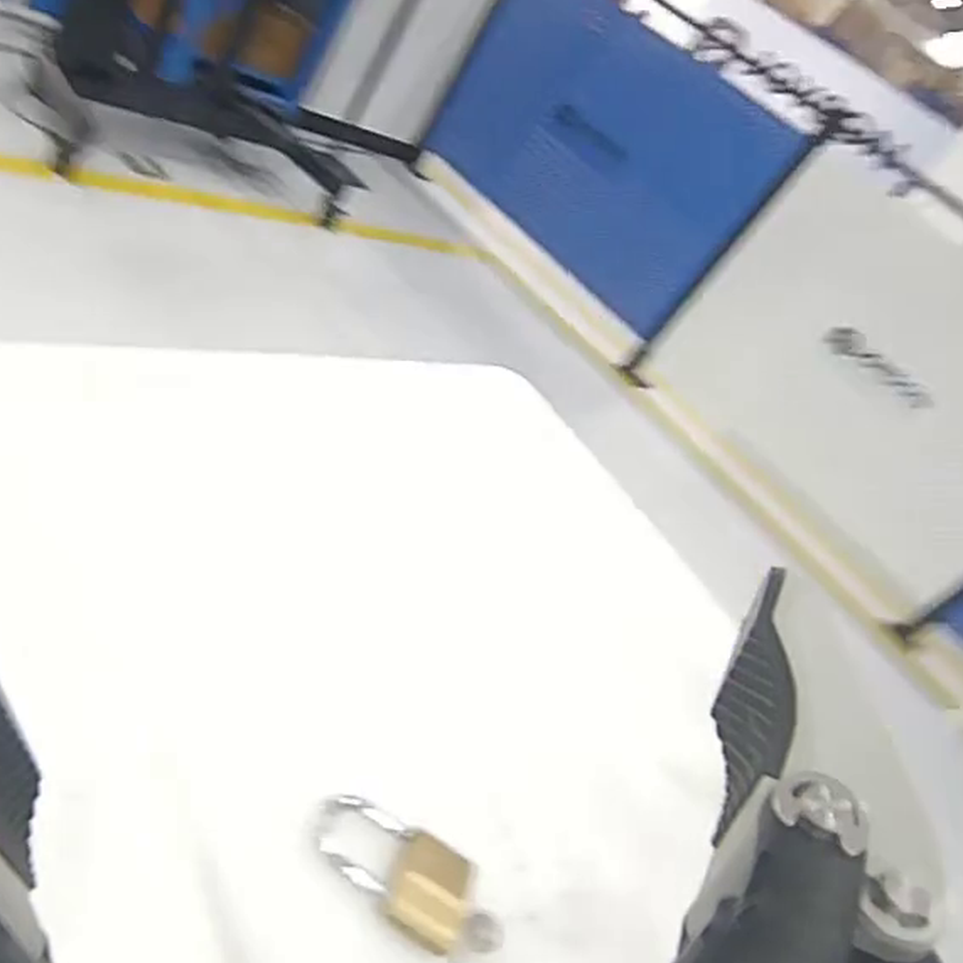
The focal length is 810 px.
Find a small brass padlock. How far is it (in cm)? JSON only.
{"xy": [425, 898], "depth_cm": 34.8}
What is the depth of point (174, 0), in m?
2.14
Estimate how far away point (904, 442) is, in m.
2.78
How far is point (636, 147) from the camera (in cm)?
314.6
